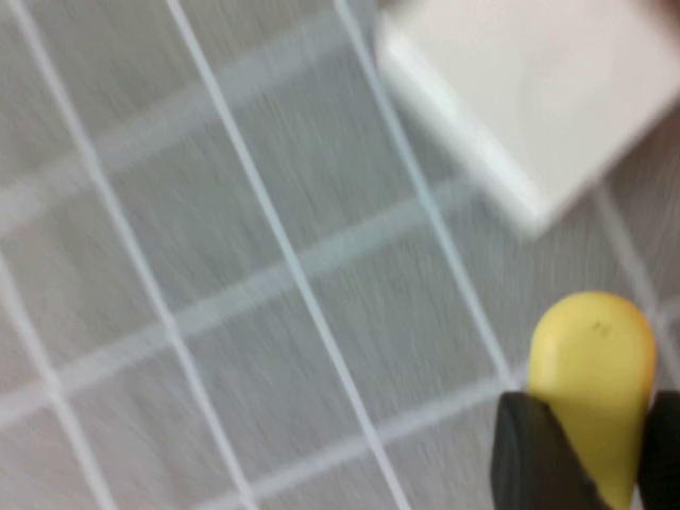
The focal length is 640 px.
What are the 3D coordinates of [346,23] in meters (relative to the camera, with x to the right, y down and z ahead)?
(0.002, -0.065, 0.170)

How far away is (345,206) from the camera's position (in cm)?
17.5

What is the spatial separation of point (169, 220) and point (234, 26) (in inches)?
2.18

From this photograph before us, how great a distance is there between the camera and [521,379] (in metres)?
0.175

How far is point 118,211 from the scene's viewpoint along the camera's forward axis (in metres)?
0.182

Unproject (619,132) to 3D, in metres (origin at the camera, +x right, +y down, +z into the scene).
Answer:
(0.062, -0.030, 0.142)

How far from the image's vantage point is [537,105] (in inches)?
5.51

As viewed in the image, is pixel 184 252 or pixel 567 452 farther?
pixel 184 252

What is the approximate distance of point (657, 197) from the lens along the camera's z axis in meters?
0.167

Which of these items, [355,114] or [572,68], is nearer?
[572,68]

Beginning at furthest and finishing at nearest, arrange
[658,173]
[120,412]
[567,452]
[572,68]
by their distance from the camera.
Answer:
[120,412] → [658,173] → [572,68] → [567,452]

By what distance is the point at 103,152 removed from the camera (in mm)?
180

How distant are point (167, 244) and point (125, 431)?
0.056 metres

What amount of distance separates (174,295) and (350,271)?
0.165 feet

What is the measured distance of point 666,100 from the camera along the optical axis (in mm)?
141

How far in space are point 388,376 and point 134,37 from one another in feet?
0.379

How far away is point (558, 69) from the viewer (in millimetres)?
138

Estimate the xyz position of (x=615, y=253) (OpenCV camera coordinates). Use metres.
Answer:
(0.072, -0.004, 0.169)

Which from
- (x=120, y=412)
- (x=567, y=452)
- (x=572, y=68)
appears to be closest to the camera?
(x=567, y=452)

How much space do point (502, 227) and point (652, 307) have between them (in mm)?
44

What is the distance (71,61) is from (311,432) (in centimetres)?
12.3

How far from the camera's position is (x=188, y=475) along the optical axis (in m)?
0.186
